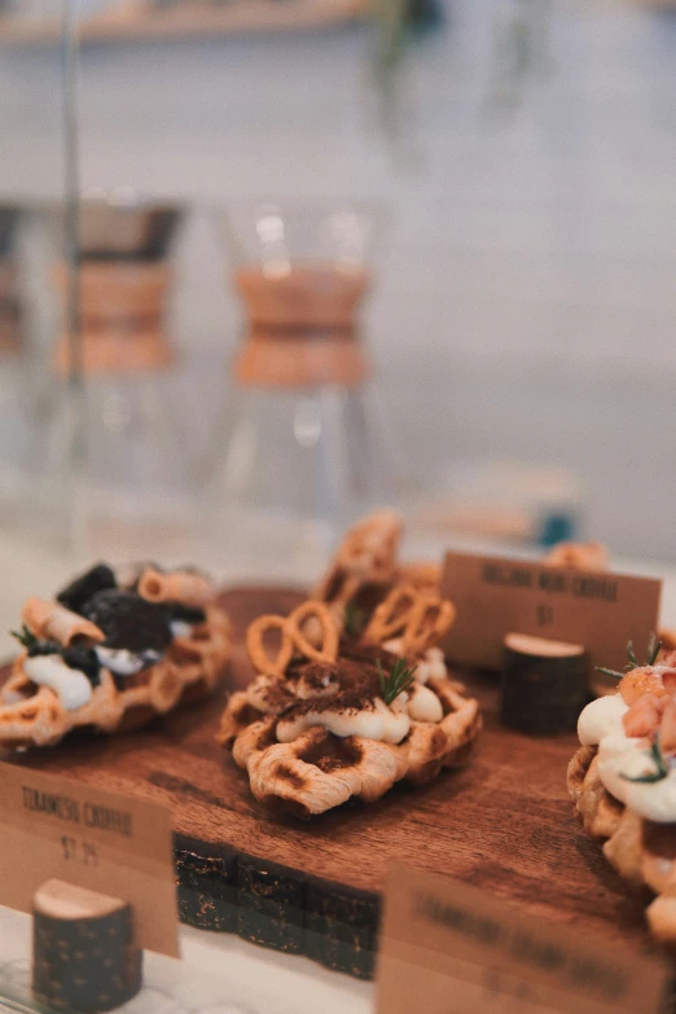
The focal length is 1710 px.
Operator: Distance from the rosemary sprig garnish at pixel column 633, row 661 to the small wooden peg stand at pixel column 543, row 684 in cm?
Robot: From the small wooden peg stand at pixel column 543, row 684 to the rosemary sprig garnish at pixel column 633, row 661 it is 8.0 centimeters.
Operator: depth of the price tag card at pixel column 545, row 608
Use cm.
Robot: By my estimate, the price tag card at pixel column 545, row 608 is 74.4 centimeters from the camera.
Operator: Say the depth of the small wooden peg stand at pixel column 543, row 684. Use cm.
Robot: The small wooden peg stand at pixel column 543, row 684 has a depth from the camera of 71.9 centimeters.
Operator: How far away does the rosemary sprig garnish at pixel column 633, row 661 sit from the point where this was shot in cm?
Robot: The camera's distance to the rosemary sprig garnish at pixel column 633, row 661 comes out to 64.5 centimeters.
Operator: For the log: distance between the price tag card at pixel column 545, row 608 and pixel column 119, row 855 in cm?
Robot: The direct distance between the price tag card at pixel column 545, row 608 and pixel column 119, row 855 works out to 25.0 centimeters.
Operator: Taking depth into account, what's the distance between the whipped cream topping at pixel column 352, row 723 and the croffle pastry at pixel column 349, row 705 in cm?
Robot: distance from the whipped cream topping at pixel column 352, row 723 to the croffle pastry at pixel column 349, row 705 is roughly 0.8 centimeters
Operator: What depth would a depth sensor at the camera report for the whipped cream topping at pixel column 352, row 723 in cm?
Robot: The distance from the camera to the whipped cream topping at pixel column 352, row 723 is 64.0 centimeters.
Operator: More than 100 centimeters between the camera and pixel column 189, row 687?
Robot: no
